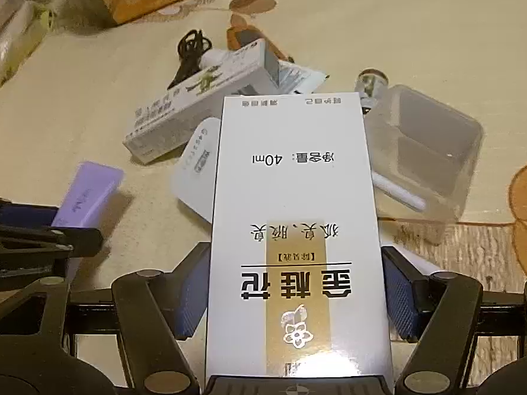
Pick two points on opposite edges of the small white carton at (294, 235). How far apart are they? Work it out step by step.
True span ≈ 5.1 cm
Edges: (212, 234), (379, 238)
Apparent span = √((379 - 212)² + (238 - 234)²) = 167 px
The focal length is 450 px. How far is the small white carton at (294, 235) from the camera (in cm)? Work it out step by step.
Distance = focal length × true span / apparent span = 450 × 5.1 / 167 = 13.7 cm
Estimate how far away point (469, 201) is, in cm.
26.7
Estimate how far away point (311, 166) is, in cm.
14.8
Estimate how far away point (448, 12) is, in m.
0.404
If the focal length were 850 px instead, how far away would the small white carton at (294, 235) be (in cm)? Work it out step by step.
Distance = focal length × true span / apparent span = 850 × 5.1 / 167 = 26.0 cm
